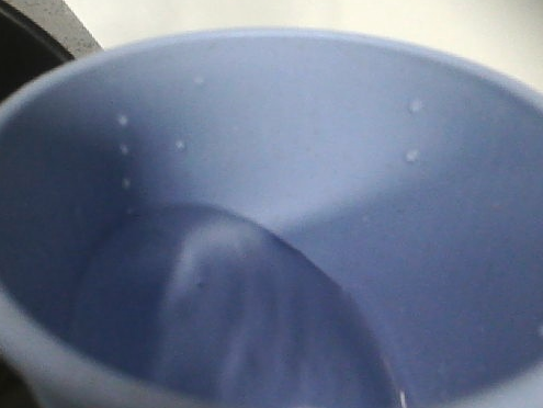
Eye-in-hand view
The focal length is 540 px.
The z-distance from the camera to the spot at (190, 110) is 11 cm.
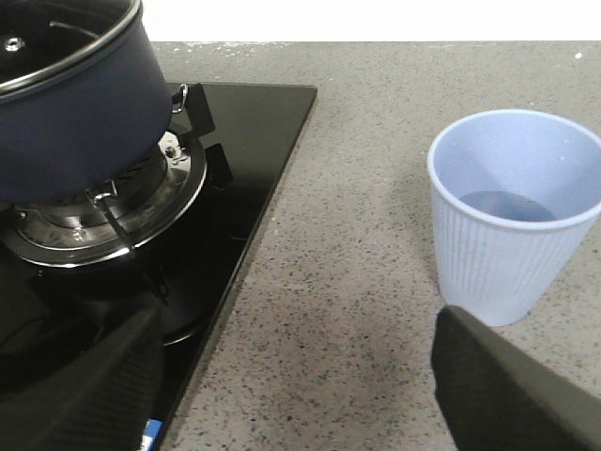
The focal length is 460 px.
The z-distance from the camera to the spot at (196, 134) is 40 cm.
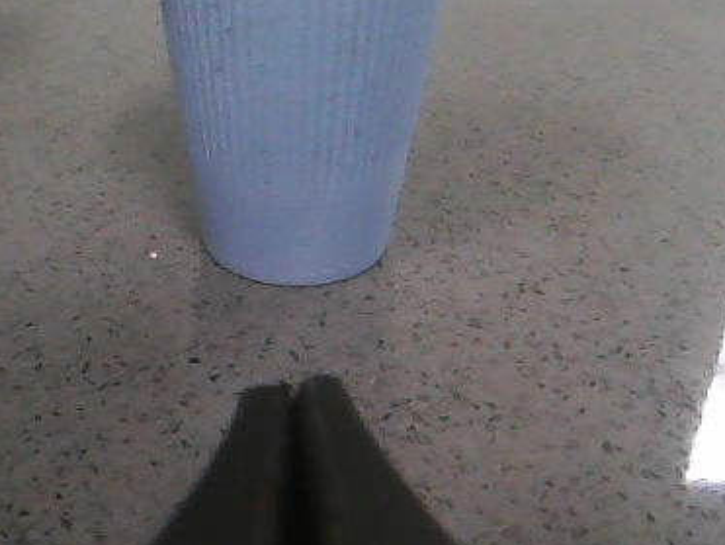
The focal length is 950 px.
The z-distance from the camera to the spot at (393, 422) is 22 cm.
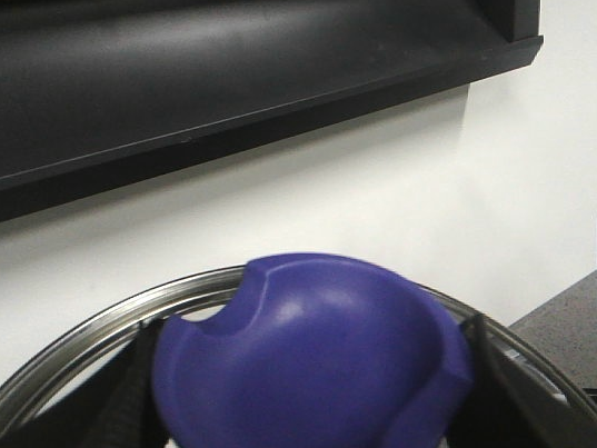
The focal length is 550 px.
The z-distance from the camera to the spot at (567, 217) is 64 cm.
